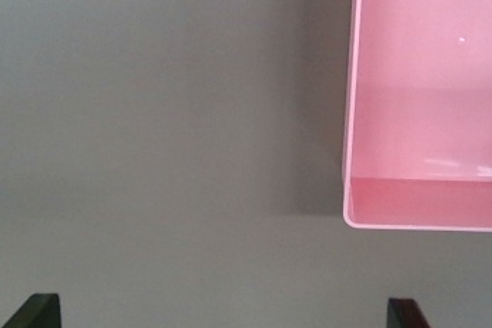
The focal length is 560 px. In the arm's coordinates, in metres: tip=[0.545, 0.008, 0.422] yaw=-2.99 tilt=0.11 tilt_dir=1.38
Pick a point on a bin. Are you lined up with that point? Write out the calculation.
Bin: pixel (475, 204)
Where the gripper would land: (266, 74)
Error right in the picture ≈ 0.210 m
Error up in the picture ≈ -0.124 m
Picture right, in the arm's axes = (cos(yaw), sin(yaw)) = (cos(-2.99), sin(-2.99)) = (-0.989, -0.151)
Picture up, in the arm's axes = (-sin(yaw), cos(yaw)) = (0.151, -0.989)
Move = error right × picture right + error up × picture up = 0.210 × (-0.989, -0.151) + (-0.124) × (0.151, -0.989) = (-0.226, 0.091) m
New position = tip + move = (0.545, 0.008) + (-0.226, 0.091) = (0.319, 0.099) m
Distance to move = √((-0.226)² + 0.091²) = 0.244 m
Lined up (within 0.02 m)? 0.244 ≥ 0.02, so no
